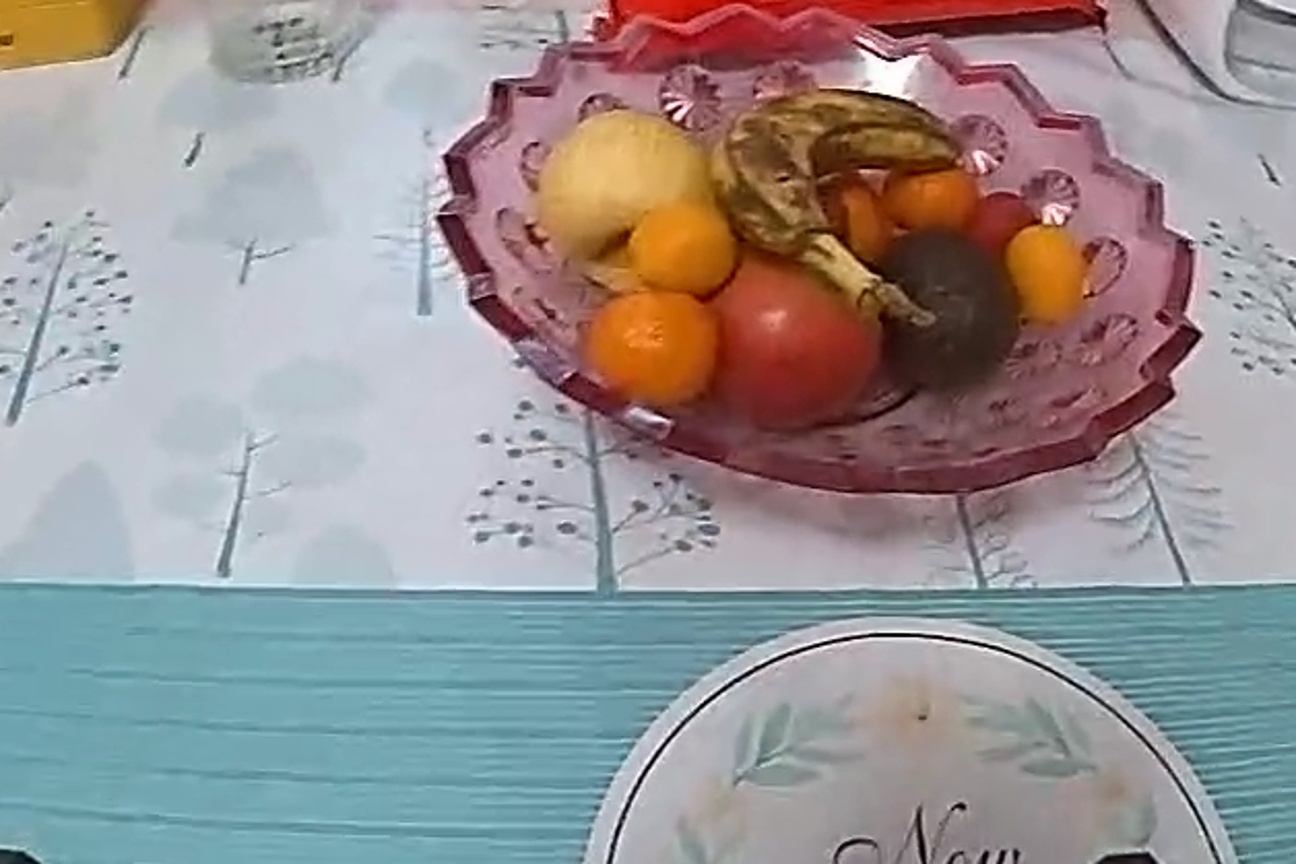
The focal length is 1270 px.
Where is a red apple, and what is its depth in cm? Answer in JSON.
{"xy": [793, 341], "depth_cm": 41.6}
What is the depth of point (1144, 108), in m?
0.61
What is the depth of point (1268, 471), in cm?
45.0
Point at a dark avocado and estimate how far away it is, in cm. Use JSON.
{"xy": [948, 314], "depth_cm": 43.0}
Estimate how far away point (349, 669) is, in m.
0.40
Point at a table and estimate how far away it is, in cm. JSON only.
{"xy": [184, 440], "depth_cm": 46.0}
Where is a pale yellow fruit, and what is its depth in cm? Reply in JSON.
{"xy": [622, 172], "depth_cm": 42.6}
